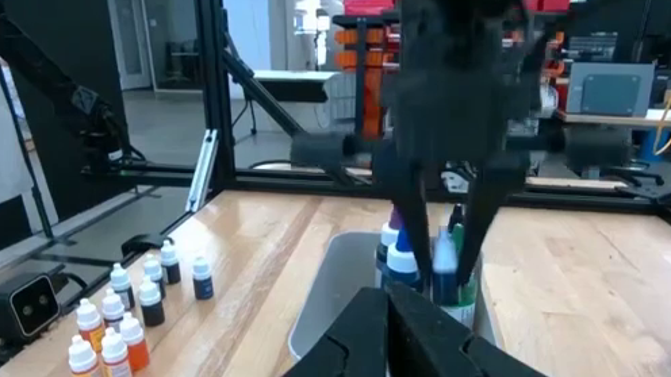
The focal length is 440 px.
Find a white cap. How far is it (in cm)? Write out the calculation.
Location: (83, 356)
Edges: (83, 338), (83, 372)
Size in the image = 372 − 338 = 34 px
Physical size ≈ 2.5 cm
Distance from the camera = focal length × physical size / size in the image = 440 × 2.5 / 34 = 32.4 cm
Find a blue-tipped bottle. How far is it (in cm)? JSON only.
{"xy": [401, 262], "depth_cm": 34.5}
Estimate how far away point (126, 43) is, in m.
4.62
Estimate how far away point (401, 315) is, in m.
0.09
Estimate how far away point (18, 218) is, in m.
2.25
